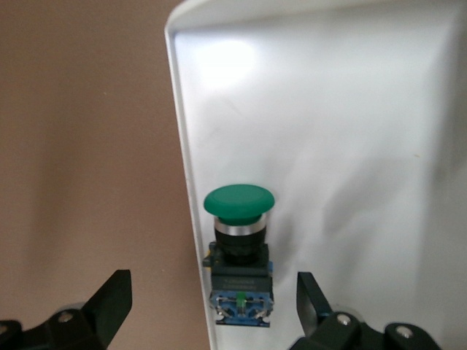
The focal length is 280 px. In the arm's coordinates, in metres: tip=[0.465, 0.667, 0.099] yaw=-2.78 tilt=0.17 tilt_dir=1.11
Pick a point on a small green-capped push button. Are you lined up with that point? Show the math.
Small green-capped push button: pixel (238, 204)
Where the gripper would land: (216, 278)
Error right in the picture ≈ 0.013 m
Error up in the picture ≈ 0.045 m
Picture right, in the arm's axes = (cos(yaw), sin(yaw)) = (cos(-2.78), sin(-2.78)) = (-0.935, -0.354)
Picture up, in the arm's axes = (-sin(yaw), cos(yaw)) = (0.354, -0.935)
Move = error right × picture right + error up × picture up = 0.013 × (-0.935, -0.354) + 0.045 × (0.354, -0.935) = (0.004, -0.047) m
Goal = tip + move = (0.465, 0.667) + (0.004, -0.047) = (0.469, 0.620) m
Length of the move = √(0.004² + (-0.047)²) = 0.047 m
Lined up (within 0.02 m)? 0.047 ≥ 0.02, so no
